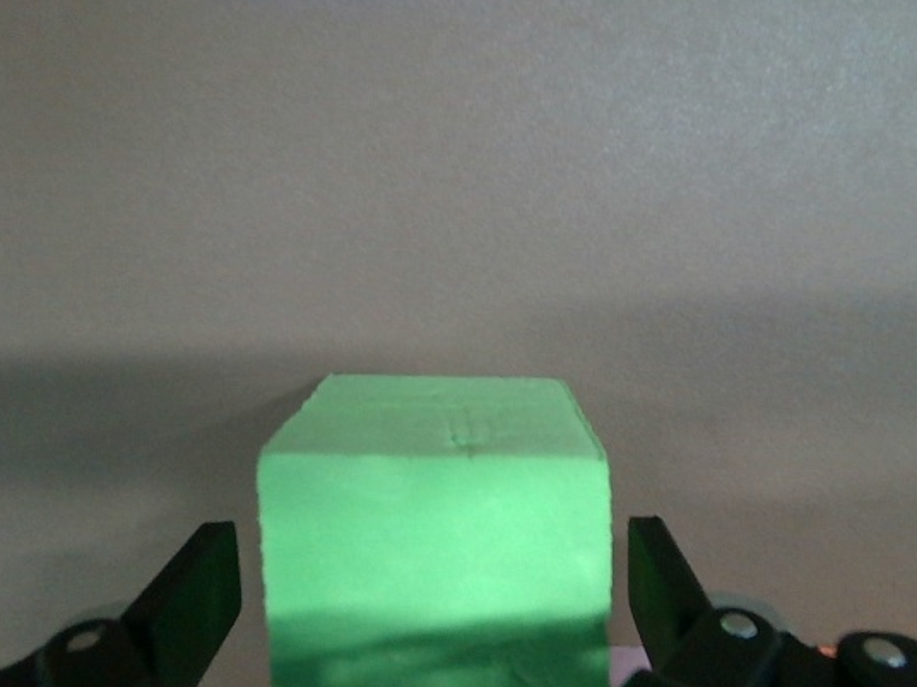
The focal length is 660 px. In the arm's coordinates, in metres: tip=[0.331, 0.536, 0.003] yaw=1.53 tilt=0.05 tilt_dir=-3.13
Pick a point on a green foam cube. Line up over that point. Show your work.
Green foam cube: pixel (433, 534)
Going straight down, the gripper lands at: (435, 527)
Error right in the picture: about 0.004 m
Error up in the picture: about 0.025 m
Picture right, in the arm's axes = (cos(yaw), sin(yaw)) = (cos(1.53), sin(1.53)) = (0.041, 0.999)
Picture up, in the arm's axes = (-sin(yaw), cos(yaw)) = (-0.999, 0.041)
Move = error right * picture right + error up * picture up = 0.004 * (0.041, 0.999) + 0.025 * (-0.999, 0.041) = (-0.025, 0.005) m
New position = tip + move = (0.331, 0.536) + (-0.025, 0.005) = (0.306, 0.541) m
Distance to move = sqrt((-0.025)^2 + 0.005^2) = 0.025 m
Lined up before the move (within 0.02 m)? 0.025 >= 0.02, so no
